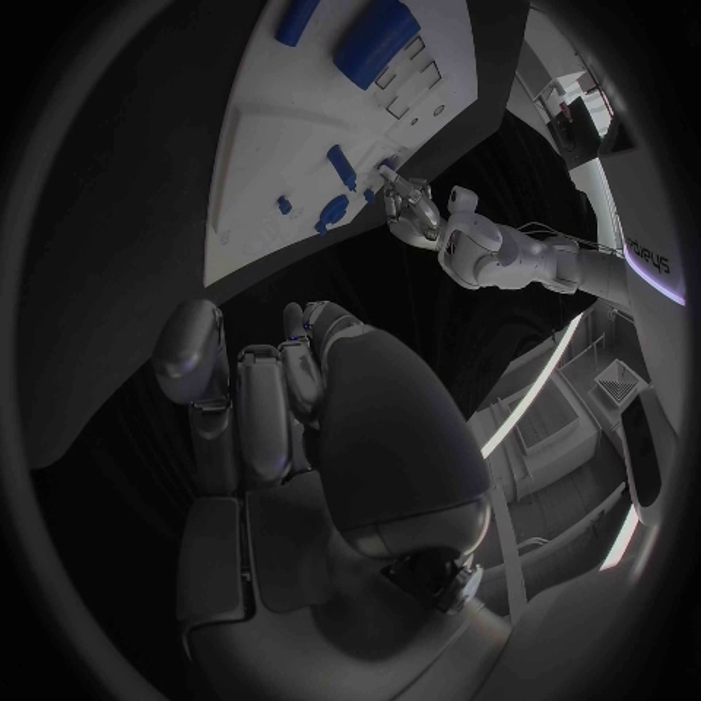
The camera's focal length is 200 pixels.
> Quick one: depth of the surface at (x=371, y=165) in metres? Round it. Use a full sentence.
Looking through the camera, the surface at (x=371, y=165) is about 0.26 m away.
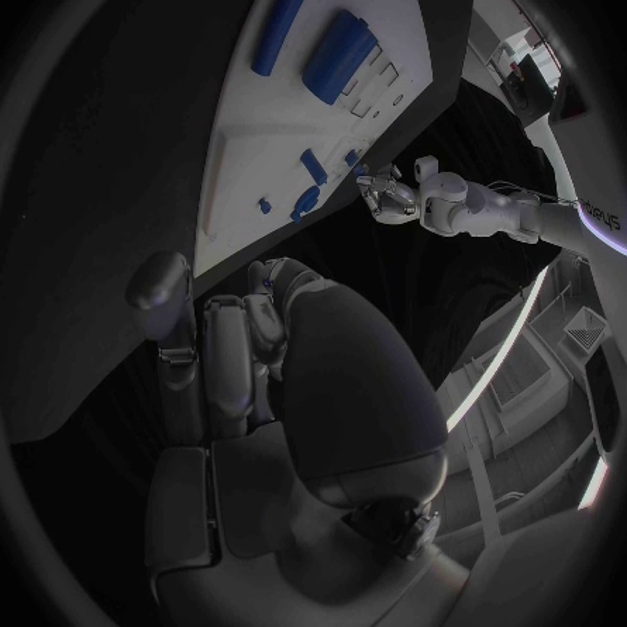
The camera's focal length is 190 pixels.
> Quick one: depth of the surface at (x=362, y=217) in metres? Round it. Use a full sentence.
Looking through the camera, the surface at (x=362, y=217) is about 0.86 m away.
